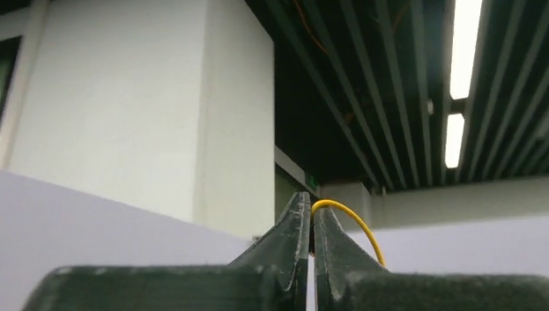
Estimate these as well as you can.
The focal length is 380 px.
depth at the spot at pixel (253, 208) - 1378 mm
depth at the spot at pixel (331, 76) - 2256 mm
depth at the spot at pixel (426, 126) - 2680 mm
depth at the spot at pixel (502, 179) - 3471 mm
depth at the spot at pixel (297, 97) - 2494 mm
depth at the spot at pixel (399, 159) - 3293 mm
